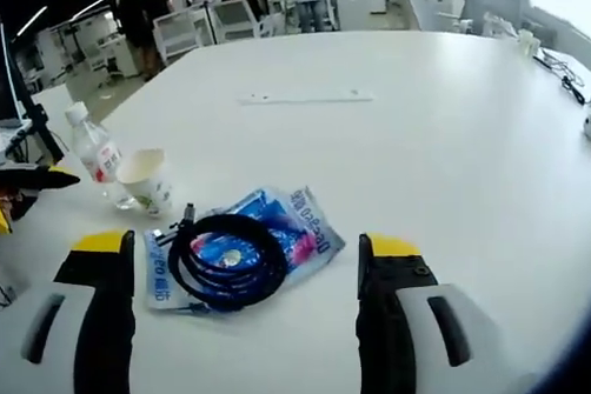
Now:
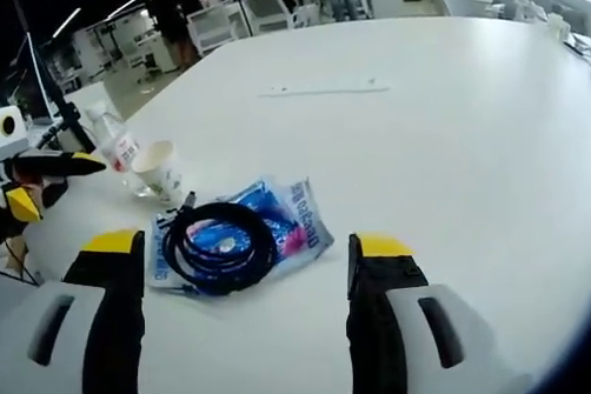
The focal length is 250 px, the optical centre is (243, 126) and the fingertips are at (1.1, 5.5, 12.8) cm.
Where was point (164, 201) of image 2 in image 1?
[152, 214]
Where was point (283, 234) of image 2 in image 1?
[290, 243]
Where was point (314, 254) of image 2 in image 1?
[325, 260]
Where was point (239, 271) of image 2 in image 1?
[251, 285]
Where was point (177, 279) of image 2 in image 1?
[183, 298]
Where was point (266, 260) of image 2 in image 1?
[277, 272]
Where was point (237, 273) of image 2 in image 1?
[248, 288]
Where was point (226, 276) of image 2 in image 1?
[237, 292]
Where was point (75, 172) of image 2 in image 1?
[50, 185]
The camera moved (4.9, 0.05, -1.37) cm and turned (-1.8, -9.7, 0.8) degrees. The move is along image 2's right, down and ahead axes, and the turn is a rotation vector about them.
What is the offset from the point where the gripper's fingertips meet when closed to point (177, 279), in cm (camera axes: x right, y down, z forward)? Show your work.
Same point in image 1: (183, 298)
Lens distortion: significant, but it mostly cancels in the depth
Without the rotation = (183, 298) rotated by (1.8, 9.7, -0.8) degrees = (229, 283)
Disparity in x = 229 - 177 = 52 px
Pixels from centre = 229 - 243 = -14 px
Depth = (focal length * move right - pixels from centre * move ahead) / disparity = (250 * 4.9 - (-14) * (-1.37)) / 52 = (1225 - 19.18) / 52 = 1205.82 / 52 = 23.2 cm
Right of the camera ≈ -7.4 cm
Down from the camera ≈ 17.1 cm
From the fingertips = (right, down, depth) - fingertips = (-7.4, 17.1, 23.2) - (1.1, 5.5, 12.8) = (-8.5, 11.6, 10.4) cm
If I closed now, would that point be between the fingertips? no
